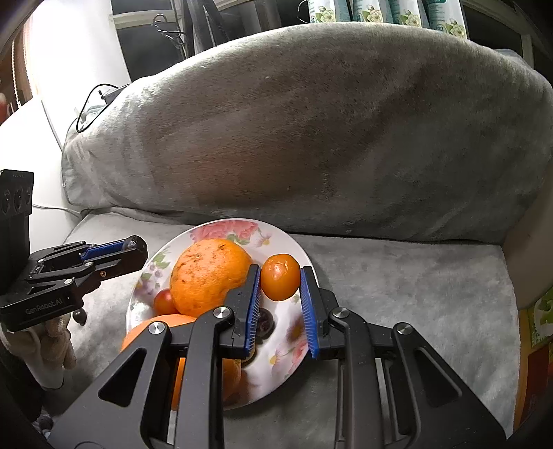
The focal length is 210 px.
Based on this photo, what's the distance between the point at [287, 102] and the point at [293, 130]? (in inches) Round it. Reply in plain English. 1 inch or so.
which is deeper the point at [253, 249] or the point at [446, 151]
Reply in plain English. The point at [253, 249] is the more distant one.
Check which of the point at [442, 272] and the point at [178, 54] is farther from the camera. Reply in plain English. The point at [178, 54] sits farther back.
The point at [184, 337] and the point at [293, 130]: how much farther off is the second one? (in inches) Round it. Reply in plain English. The point at [293, 130] sits 3 inches further back.
